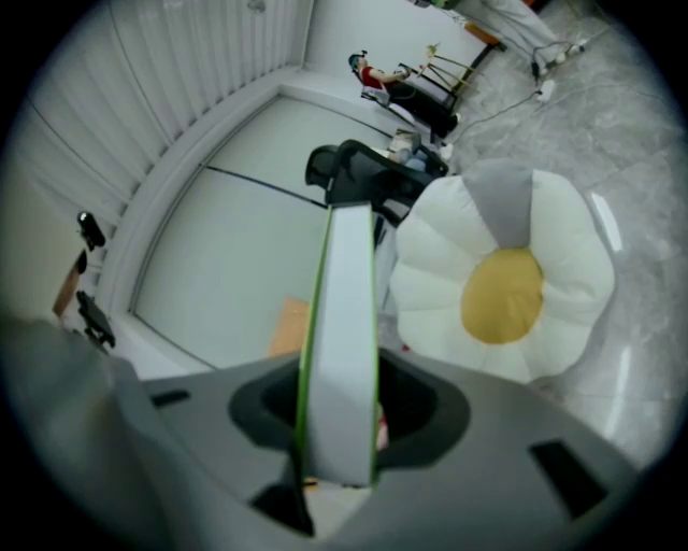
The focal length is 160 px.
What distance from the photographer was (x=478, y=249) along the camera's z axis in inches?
20.40

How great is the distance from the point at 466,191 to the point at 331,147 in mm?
638

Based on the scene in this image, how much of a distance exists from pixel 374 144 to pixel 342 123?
0.552 m

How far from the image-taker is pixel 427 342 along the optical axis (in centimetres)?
56.6

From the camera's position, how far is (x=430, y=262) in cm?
62.3

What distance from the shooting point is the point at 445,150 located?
1.017 metres

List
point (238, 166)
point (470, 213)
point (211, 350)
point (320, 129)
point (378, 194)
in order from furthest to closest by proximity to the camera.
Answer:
point (320, 129) → point (238, 166) → point (211, 350) → point (378, 194) → point (470, 213)

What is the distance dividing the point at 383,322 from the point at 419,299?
0.300 metres

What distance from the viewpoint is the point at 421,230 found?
1.989ft

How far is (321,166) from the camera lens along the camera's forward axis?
74.9 cm

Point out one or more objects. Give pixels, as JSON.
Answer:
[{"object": "thick white page block", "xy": [346, 313]}]

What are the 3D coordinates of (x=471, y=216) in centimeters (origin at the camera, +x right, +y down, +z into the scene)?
(43.1, -19.1, 46.6)

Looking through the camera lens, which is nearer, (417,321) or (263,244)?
(417,321)

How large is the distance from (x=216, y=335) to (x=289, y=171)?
5.268 feet

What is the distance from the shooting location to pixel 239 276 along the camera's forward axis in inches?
45.21

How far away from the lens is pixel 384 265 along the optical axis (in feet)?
4.056

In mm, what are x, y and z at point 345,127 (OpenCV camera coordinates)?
(-24, -1880, 1699)
